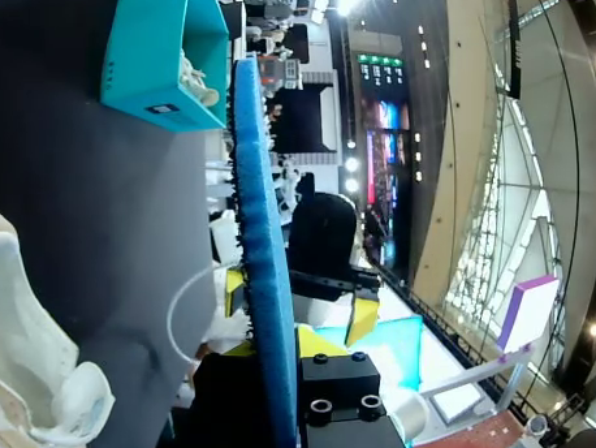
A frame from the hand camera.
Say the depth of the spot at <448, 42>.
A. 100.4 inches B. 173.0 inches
B
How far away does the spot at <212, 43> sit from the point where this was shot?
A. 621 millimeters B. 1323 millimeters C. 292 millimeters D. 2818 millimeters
A
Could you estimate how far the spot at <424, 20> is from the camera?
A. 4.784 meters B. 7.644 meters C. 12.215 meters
A
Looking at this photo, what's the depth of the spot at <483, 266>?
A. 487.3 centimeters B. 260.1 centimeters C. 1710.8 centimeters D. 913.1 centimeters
A
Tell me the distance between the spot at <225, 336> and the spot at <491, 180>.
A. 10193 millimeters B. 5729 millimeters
B
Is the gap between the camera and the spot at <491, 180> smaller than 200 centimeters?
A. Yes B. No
B
